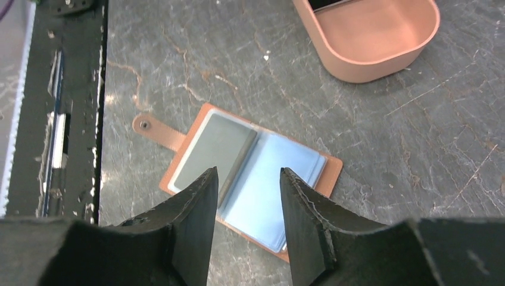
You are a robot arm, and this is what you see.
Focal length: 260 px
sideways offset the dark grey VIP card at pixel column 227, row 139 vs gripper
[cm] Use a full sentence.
The lateral offset of the dark grey VIP card at pixel column 227, row 139 from the gripper fingertips is 2.3 centimetres left.

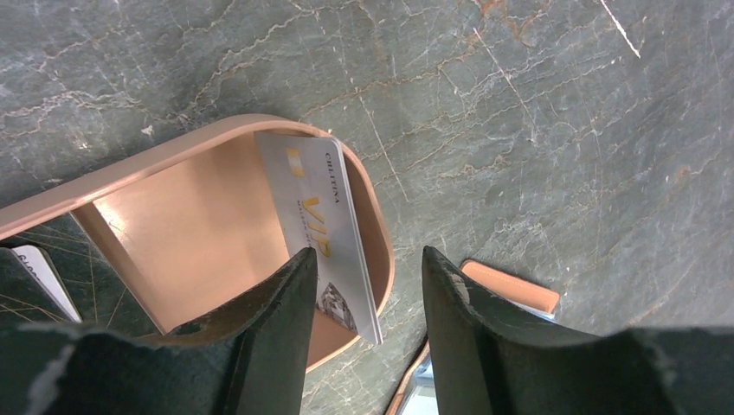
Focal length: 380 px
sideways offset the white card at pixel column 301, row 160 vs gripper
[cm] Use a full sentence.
The lateral offset of the white card at pixel column 301, row 160 from the gripper fingertips is 2.3 centimetres left.

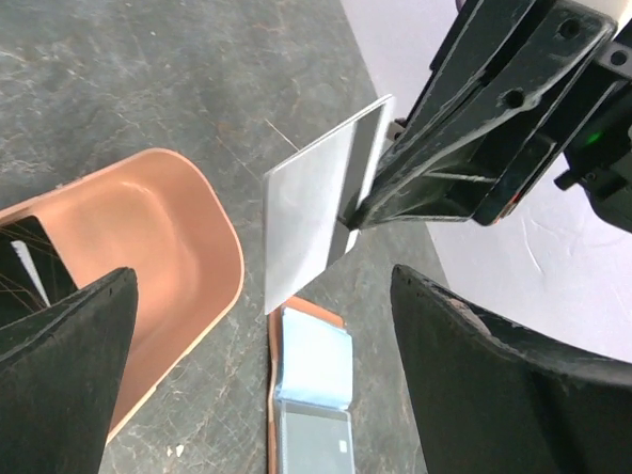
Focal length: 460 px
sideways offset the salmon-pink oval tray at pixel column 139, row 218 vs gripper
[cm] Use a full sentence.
The lateral offset of the salmon-pink oval tray at pixel column 139, row 218 from the gripper fingertips is 7.6 centimetres left.

